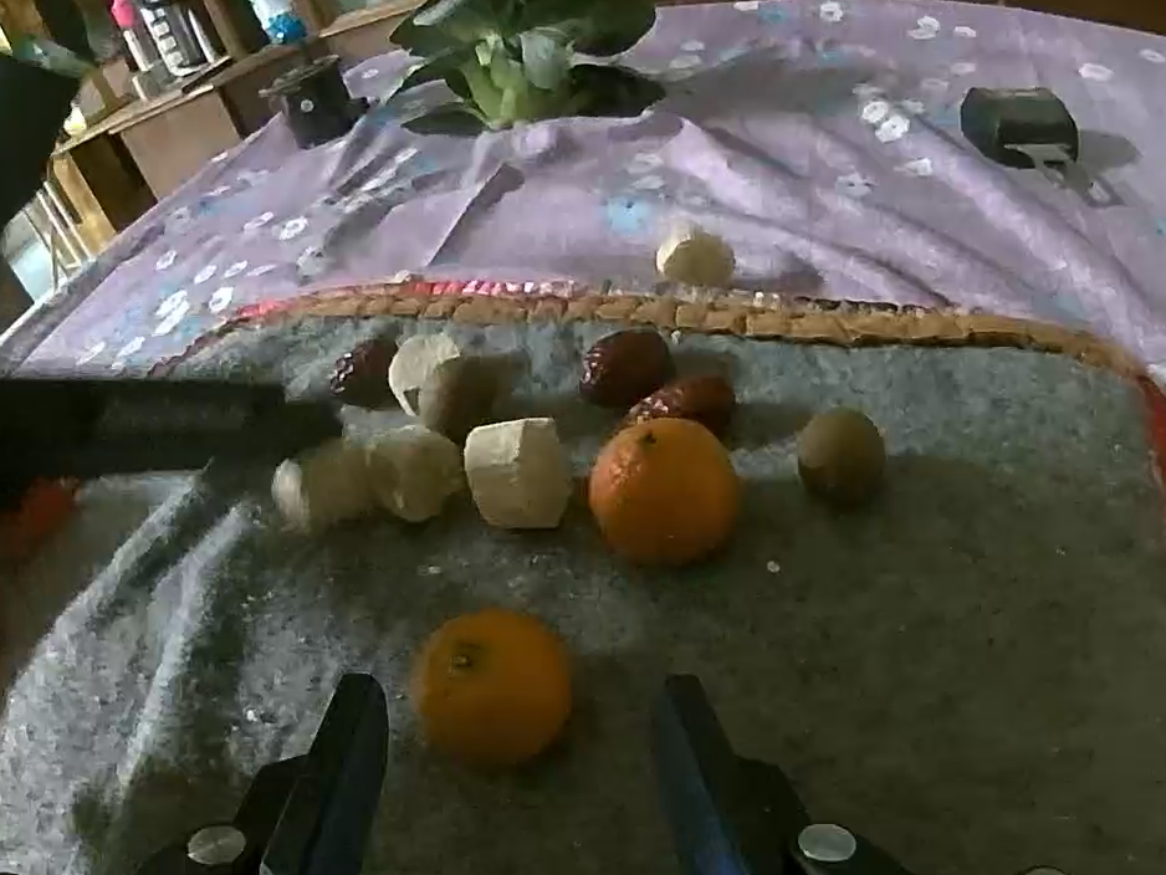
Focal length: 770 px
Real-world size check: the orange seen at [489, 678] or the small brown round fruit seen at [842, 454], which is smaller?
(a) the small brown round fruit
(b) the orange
(a)
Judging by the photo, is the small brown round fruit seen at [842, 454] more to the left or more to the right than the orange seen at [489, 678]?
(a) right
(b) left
(a)
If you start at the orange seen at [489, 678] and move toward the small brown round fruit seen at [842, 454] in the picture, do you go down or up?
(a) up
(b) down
(a)
